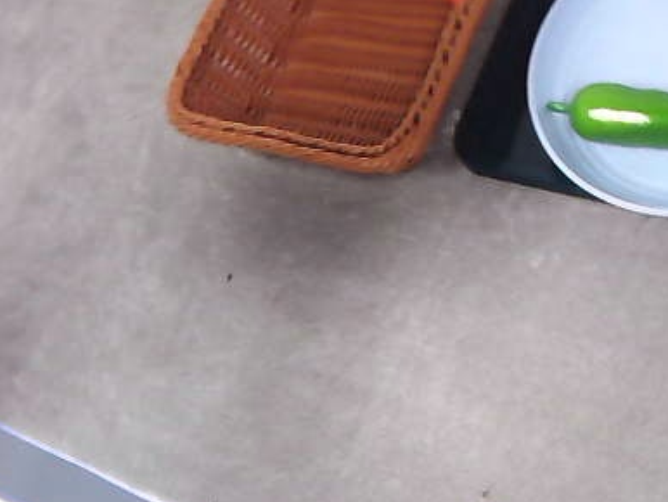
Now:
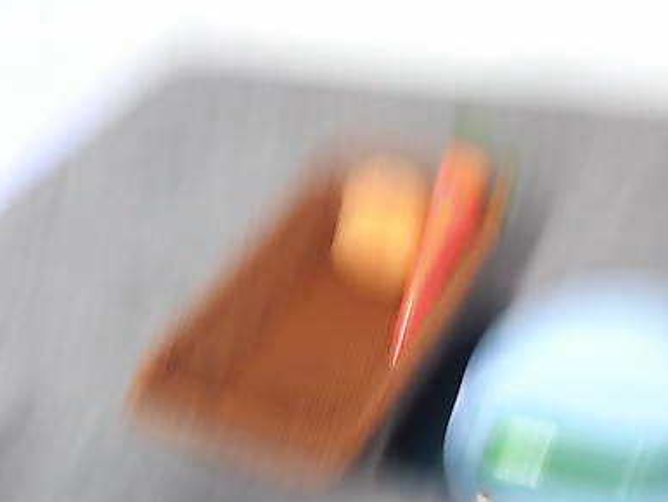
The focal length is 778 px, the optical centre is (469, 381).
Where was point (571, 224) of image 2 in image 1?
out of view
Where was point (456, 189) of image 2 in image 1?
out of view
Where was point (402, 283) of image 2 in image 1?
out of view
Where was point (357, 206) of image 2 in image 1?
out of view
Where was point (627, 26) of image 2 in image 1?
out of view
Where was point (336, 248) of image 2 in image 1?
out of view
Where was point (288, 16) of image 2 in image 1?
out of view
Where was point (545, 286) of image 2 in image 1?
out of view
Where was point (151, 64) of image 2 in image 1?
out of view
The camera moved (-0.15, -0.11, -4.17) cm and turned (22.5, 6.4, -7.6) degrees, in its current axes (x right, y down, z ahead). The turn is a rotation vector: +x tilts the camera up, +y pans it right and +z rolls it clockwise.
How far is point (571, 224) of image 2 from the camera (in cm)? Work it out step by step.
In image 1: out of view, so can't triangulate
Depth: about 68.8 cm
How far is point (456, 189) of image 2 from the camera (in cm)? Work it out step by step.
In image 1: out of view, so can't triangulate
Depth: about 60.7 cm
